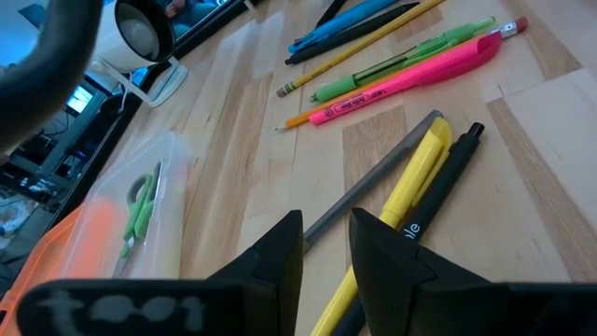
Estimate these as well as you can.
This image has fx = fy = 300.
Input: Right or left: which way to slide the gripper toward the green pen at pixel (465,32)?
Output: right
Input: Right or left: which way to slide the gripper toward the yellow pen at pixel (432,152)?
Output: right
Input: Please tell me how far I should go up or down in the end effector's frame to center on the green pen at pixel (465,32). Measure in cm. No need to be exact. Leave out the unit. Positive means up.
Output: 7
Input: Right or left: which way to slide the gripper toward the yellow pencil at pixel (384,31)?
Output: right
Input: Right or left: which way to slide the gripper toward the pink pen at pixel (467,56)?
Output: right
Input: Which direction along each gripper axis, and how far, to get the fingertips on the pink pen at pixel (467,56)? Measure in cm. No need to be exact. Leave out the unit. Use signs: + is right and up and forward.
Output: 9, 6, 10
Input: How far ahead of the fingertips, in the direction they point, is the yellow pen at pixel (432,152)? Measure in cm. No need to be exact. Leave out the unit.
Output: 6
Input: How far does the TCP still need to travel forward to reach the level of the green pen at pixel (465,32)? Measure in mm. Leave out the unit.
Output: 123
